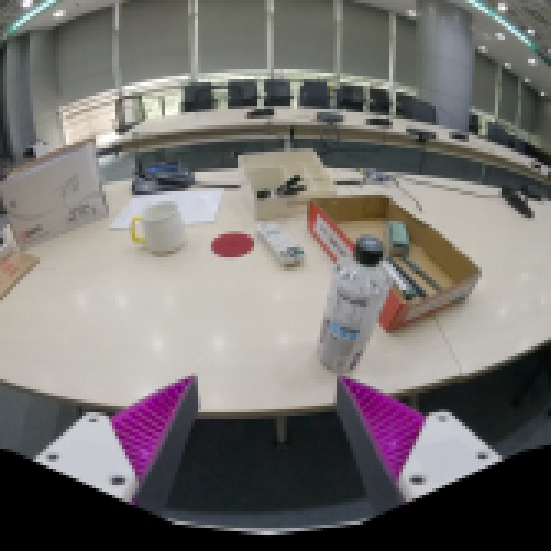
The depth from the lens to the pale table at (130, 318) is 0.45 metres.
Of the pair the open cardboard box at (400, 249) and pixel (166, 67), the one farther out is pixel (166, 67).
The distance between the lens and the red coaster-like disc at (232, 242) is 0.62 metres.
